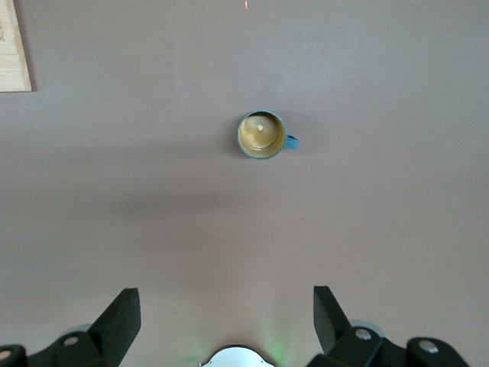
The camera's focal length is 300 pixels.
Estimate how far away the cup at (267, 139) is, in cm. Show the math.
Physical size ≈ 9.3 cm
Edge pixels: (257, 110), (273, 156)
Size in pixels = sqrt((273 - 257)^2 + (156 - 110)^2) = 49 px
Depth = focal length * physical size / size in pixels = 300 * 9.3 / 49 = 56.9 cm
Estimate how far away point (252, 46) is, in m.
0.541
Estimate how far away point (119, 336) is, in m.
0.126
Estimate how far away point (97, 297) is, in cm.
69.0
